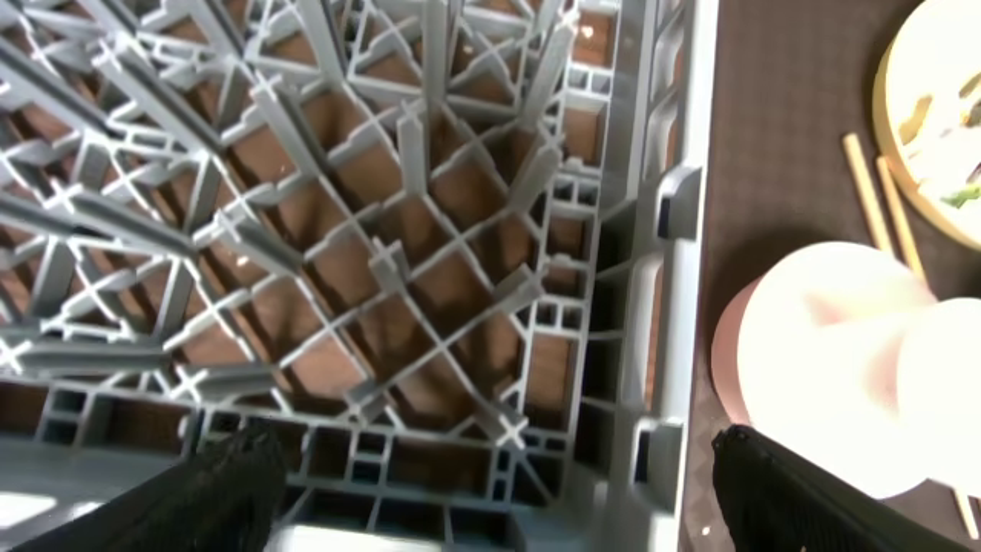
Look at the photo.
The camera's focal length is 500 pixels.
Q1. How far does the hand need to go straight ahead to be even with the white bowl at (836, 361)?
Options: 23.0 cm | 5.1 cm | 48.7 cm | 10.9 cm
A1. 10.9 cm

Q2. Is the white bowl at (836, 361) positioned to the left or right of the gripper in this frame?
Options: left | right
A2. right

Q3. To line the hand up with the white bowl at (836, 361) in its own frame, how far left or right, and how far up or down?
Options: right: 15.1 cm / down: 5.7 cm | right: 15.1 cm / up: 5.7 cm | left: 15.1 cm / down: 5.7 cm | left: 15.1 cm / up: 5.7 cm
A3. right: 15.1 cm / down: 5.7 cm

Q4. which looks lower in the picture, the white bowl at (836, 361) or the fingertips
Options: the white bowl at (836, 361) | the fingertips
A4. the fingertips

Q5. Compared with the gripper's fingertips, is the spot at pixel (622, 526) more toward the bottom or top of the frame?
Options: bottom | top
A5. bottom

